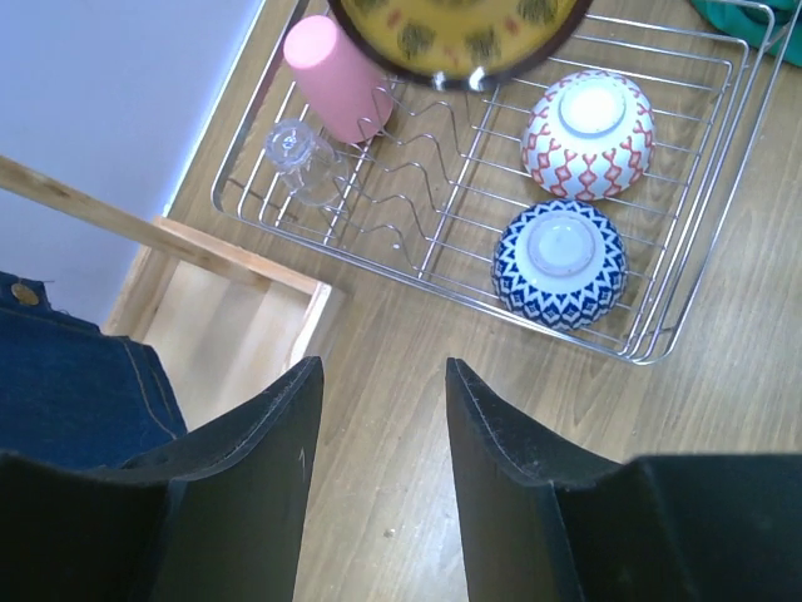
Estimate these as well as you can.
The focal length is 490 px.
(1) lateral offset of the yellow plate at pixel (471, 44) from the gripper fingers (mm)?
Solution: My estimate is 50 millimetres to the right.
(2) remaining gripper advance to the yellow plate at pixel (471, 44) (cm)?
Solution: About 25 centimetres.
